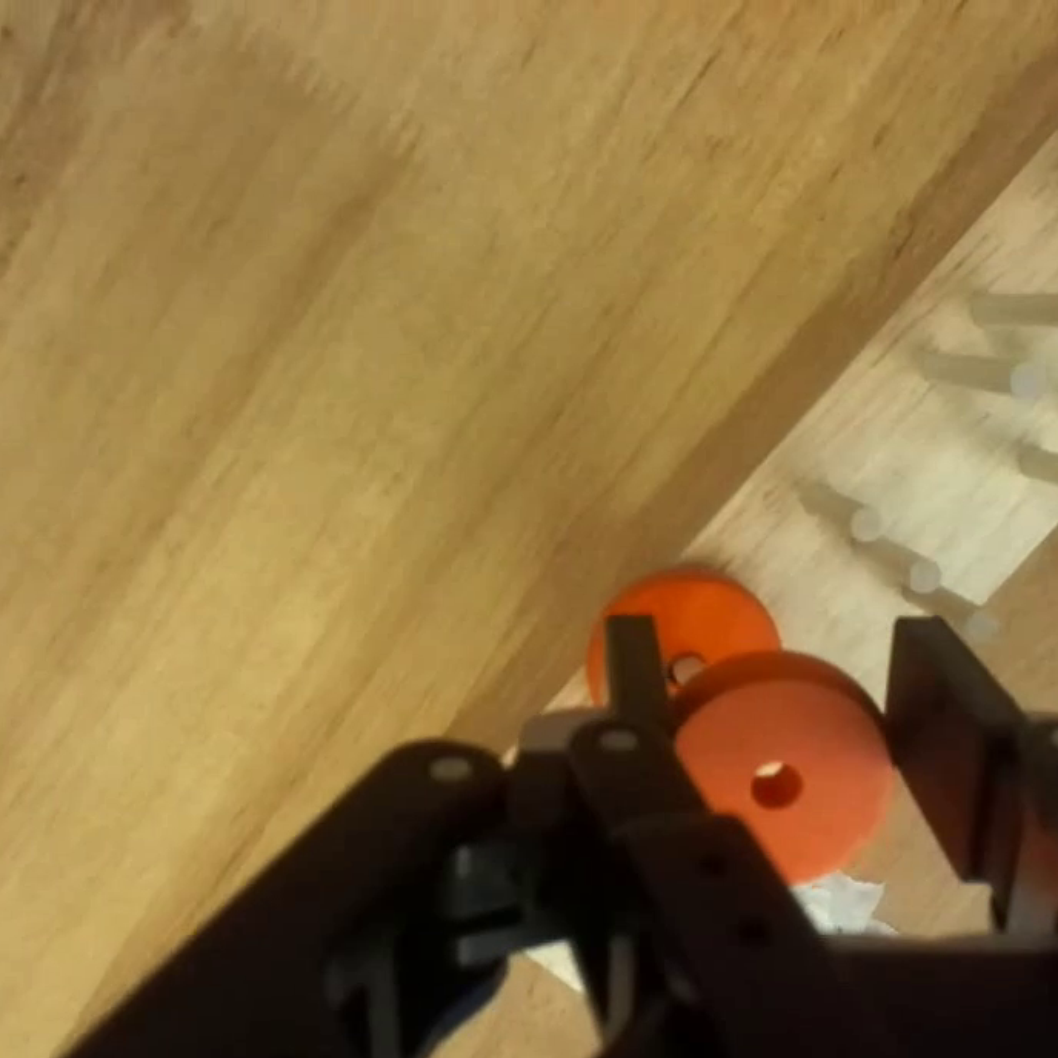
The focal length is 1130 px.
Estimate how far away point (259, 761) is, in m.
0.227
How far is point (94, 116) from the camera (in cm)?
19.9
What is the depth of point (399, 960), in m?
0.102
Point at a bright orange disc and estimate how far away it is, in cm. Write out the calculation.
Pixel: (712, 620)
Opposite edges: (657, 573), (682, 657)
Size in the image = √((682 - 657)² + (657 - 573)²) = 88 px
Real size ≈ 1.7 cm
Distance = focal length · real size / size in the image = 1130 · 1.7 / 88 = 21.8 cm
